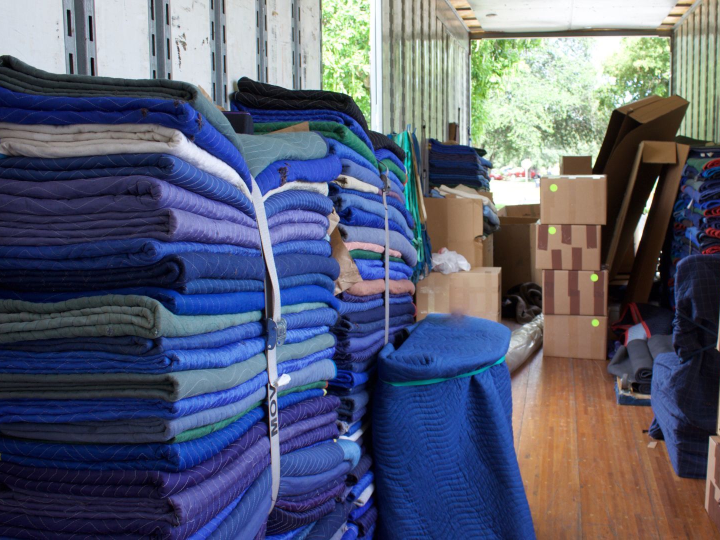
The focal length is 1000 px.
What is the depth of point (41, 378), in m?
2.153
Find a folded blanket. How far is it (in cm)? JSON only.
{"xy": [154, 346], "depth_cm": 211.1}
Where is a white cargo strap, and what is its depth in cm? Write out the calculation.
Position in the image: (272, 343)
Endpoints: (252, 179), (275, 504)
Span in the image = √((275 - 252)² + (504 - 179)²) = 326 px
True span ≈ 80.9 cm
Depth = focal length · true span / span in the image = 1000 · 80.9 / 326 = 248.2 cm
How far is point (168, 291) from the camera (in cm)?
215.4
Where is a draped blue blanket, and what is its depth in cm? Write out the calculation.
Position in the image: (447, 435)
Endpoints: (438, 314), (455, 537)
Span in the image = √((455 - 438)² + (537 - 314)²) = 224 px
True span ≈ 72.5 cm
Depth = focal length · true span / span in the image = 1000 · 72.5 / 224 = 323.7 cm
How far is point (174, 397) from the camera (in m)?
2.119
